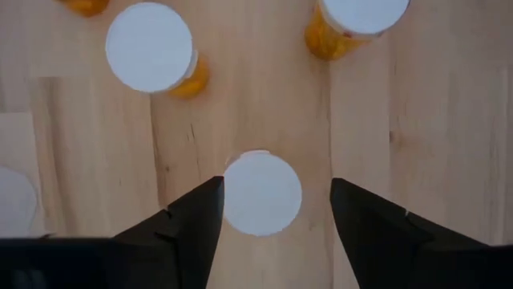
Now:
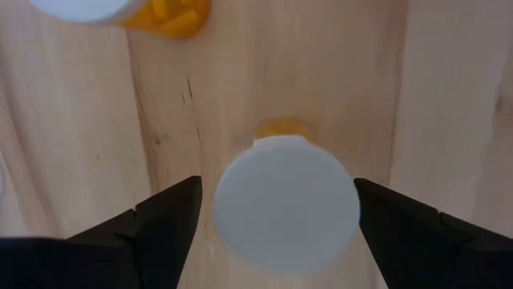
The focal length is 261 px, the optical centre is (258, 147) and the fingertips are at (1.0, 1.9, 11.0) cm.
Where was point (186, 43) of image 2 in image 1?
[190, 101]
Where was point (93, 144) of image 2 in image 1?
[116, 172]
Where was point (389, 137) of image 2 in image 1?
[329, 160]
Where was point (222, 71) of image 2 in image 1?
[215, 120]
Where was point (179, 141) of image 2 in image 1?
[184, 169]
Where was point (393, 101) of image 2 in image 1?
[328, 136]
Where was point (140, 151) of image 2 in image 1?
[153, 176]
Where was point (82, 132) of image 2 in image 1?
[109, 162]
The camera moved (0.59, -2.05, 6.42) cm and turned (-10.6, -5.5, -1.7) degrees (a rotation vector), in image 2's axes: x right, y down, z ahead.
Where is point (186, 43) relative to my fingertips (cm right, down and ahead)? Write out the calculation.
Match in image 1: (190, 101)
Lens distortion: small
With the camera's turn undone = (190, 101) rotated by (10.6, 5.5, 1.7) degrees = (216, 49)
Parallax in x = 216 - 186 = 30 px
Pixels from centre = 216 - 258 = -42 px
Depth = (focal length * move right - pixels from centre * move ahead) / parallax = (261 * 0.59 - (-42) * 6.42) / 30 = (153.99 - (-269.64)) / 30 = 423.63 / 30 = 14.1 cm
Right of the camera = (x - centre x) * depth / focal length = (186 - 258) * 14.1 / 261 = -3.9 cm
Down from the camera = (y - centre y) * depth / focal length = (43 - 147) * 14.1 / 261 = -5.6 cm
Offset = (right, down, depth) - fingertips = (-3.9, -5.6, 14.1) - (1.0, 1.9, 11.0) = (-4.9, -7.5, 3.1) cm
Between the fingers? no
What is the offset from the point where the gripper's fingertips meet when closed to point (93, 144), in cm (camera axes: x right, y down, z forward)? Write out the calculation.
Match in image 1: (116, 172)
Lens distortion: small
With the camera's turn undone = (116, 172) rotated by (10.6, 5.5, 1.7) degrees = (147, 120)
Parallax in x = 147 - 93 = 54 px
Pixels from centre = 147 - 258 = -111 px
Depth = (focal length * move right - pixels from centre * move ahead) / parallax = (261 * 0.59 - (-111) * 6.42) / 54 = (153.99 - (-712.62)) / 54 = 866.61 / 54 = 16.0 cm
Right of the camera = (x - centre x) * depth / focal length = (93 - 258) * 16.0 / 261 = -10.1 cm
Down from the camera = (y - centre y) * depth / focal length = (144 - 147) * 16.0 / 261 = -0.2 cm
Offset = (right, down, depth) - fingertips = (-10.1, -0.2, 16.0) - (1.0, 1.9, 11.0) = (-11.1, -2.1, 5.0) cm
Between the fingers? no
